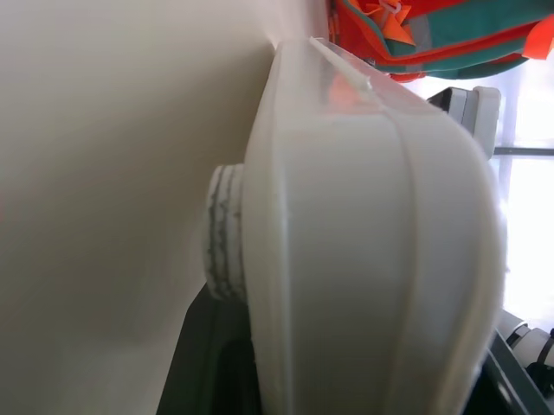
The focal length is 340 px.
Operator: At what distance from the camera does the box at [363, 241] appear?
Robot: 0.052 meters
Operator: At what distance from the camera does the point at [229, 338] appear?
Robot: 0.062 meters
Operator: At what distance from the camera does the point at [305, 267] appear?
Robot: 0.051 meters
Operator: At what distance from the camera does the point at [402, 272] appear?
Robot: 0.051 meters
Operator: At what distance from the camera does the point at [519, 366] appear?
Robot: 0.062 meters
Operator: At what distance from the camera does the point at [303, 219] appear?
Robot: 0.051 meters
